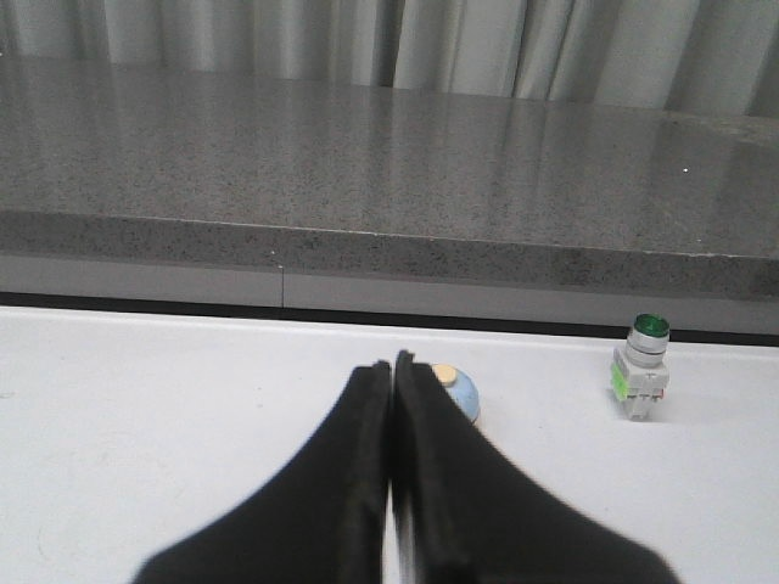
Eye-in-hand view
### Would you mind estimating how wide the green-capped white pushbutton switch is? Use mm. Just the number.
40

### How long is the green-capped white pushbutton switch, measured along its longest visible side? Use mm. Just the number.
85

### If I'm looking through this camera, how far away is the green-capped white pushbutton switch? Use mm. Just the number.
449

